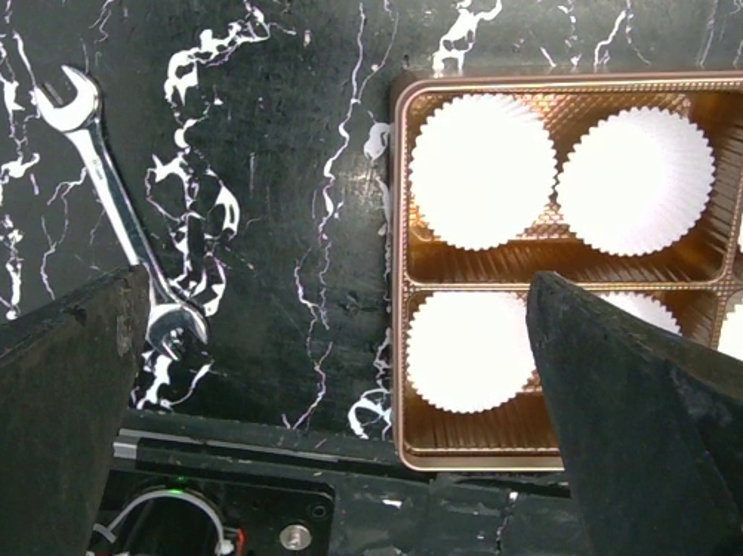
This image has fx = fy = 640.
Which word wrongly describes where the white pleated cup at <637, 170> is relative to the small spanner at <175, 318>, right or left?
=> left
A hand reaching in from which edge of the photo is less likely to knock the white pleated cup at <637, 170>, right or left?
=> left
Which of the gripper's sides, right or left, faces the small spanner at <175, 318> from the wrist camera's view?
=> left
